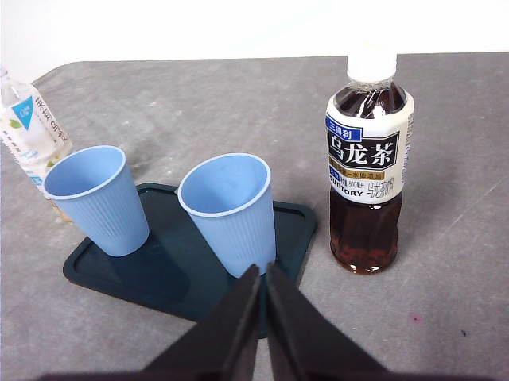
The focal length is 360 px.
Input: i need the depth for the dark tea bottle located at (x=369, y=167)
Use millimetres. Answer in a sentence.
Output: Along the camera's viewing axis, the dark tea bottle located at (x=369, y=167) is 249 millimetres out.
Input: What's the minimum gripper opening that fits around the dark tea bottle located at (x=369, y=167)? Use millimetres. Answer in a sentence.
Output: The dark tea bottle located at (x=369, y=167) is roughly 54 millimetres across.
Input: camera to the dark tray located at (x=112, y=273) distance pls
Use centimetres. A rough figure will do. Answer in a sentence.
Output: Looking through the camera, the dark tray located at (x=112, y=273) is about 39 centimetres away.
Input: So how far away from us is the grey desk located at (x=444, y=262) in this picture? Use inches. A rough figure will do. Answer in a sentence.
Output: The grey desk located at (x=444, y=262) is at a depth of 13 inches.
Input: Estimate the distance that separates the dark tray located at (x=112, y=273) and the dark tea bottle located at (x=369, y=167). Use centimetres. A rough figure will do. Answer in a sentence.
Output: From the dark tray located at (x=112, y=273) to the dark tea bottle located at (x=369, y=167) it is 30 centimetres.
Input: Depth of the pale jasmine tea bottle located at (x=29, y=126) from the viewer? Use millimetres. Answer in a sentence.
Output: Relative to the camera, the pale jasmine tea bottle located at (x=29, y=126) sits at a depth of 401 millimetres.
